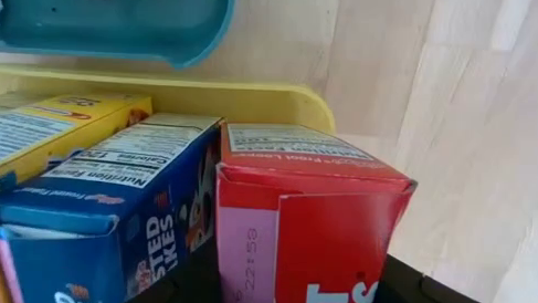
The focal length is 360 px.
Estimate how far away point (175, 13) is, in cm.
18.1
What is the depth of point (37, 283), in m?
0.087
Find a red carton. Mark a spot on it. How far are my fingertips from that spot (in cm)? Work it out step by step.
Where the fingertips would meet: pixel (287, 247), depth: about 10.9 cm
Red carton: pixel (312, 204), depth: about 7.2 cm
Ahead = object depth - fingertip depth = 7.2 - 10.9 = -3.7 cm
Right of the fingertips: about 0.1 cm
Down from the fingertips: about -1.5 cm
Distance = sqrt(ahead^2 + right^2 + down^2) = sqrt((-3.7)^2 + 0.1^2 + (-1.5)^2) = 4.0 cm
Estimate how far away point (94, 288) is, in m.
0.086
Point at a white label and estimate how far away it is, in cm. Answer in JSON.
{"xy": [125, 160], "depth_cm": 11.1}
